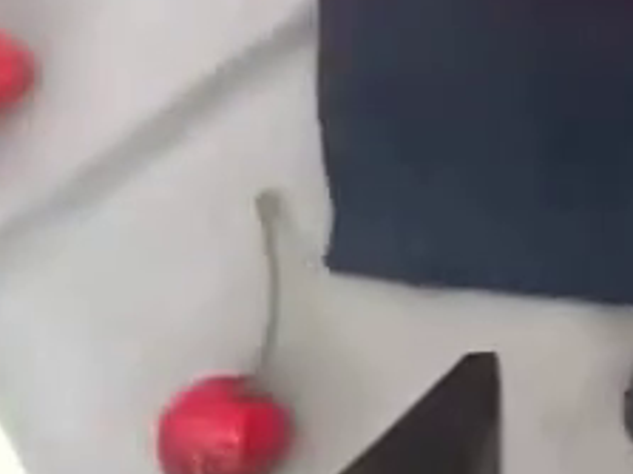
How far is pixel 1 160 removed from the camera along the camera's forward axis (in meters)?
0.191

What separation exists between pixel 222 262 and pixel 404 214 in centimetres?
3.6

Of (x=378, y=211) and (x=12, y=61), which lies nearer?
(x=378, y=211)

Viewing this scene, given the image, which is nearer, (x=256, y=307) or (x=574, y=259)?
(x=574, y=259)

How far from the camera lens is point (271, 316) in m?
0.167

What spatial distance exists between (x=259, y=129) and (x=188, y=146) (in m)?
0.015

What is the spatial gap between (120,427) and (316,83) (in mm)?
74

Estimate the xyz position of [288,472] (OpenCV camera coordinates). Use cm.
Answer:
(-0.4, 4.1, 16.6)

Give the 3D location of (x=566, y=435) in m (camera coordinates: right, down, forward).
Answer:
(0.040, 0.032, 0.145)

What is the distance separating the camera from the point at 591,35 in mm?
137

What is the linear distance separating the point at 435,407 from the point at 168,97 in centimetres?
10.3

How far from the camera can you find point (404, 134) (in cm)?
15.2

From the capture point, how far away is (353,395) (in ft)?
0.528

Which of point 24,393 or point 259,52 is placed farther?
point 24,393

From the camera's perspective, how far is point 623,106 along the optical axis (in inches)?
5.35

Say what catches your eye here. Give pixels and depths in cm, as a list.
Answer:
- cherry (225,438): 15.6 cm

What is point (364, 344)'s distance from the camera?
0.160 meters

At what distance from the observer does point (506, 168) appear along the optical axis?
145mm
